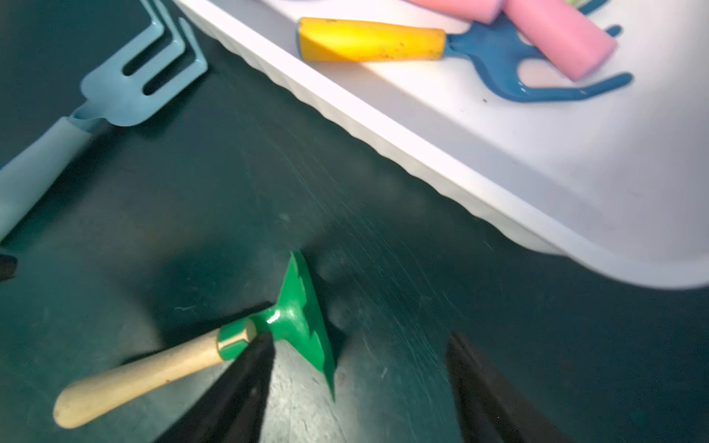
Scanning the image like a line of English text, which would you come to first, the light blue rake at (141, 79) or the yellow handle at (384, 41)?
Options: the yellow handle | the light blue rake
Answer: the light blue rake
Holding the light blue rake at (141, 79) still, which way must the gripper be shifted, left or right as the camera sees it, to end up at the light blue rake at (141, 79)?
Options: left | right
Answer: left
